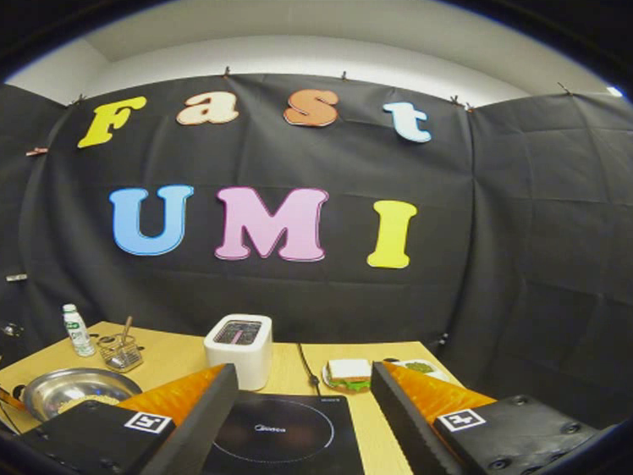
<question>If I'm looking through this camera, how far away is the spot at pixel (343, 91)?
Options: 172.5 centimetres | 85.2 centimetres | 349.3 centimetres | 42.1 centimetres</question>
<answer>85.2 centimetres</answer>
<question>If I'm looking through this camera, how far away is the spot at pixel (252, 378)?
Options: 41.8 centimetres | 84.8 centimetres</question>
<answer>41.8 centimetres</answer>
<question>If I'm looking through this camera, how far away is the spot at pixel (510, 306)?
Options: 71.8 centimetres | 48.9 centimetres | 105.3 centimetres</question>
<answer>71.8 centimetres</answer>
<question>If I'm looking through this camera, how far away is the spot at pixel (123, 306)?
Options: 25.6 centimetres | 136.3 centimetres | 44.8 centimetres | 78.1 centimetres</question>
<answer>78.1 centimetres</answer>
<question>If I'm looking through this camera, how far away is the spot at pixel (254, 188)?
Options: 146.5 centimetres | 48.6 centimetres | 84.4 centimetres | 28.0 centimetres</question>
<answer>84.4 centimetres</answer>
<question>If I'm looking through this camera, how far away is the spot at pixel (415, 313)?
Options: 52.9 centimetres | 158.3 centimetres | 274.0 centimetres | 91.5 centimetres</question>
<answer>91.5 centimetres</answer>
